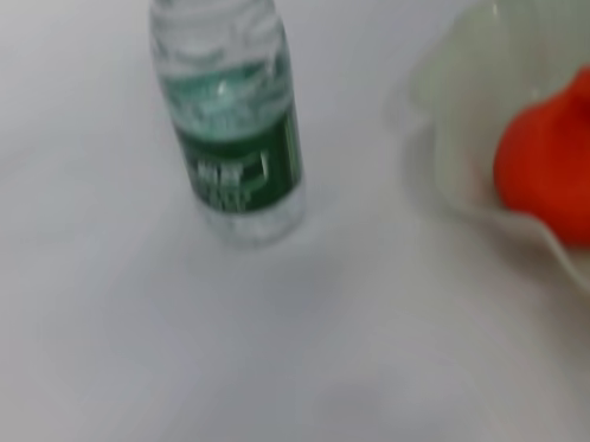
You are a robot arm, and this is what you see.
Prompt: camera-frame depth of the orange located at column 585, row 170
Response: ~33.2 cm.

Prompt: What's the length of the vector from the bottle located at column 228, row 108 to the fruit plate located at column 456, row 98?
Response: ~13.8 cm.

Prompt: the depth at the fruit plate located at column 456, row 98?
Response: ~38.0 cm.

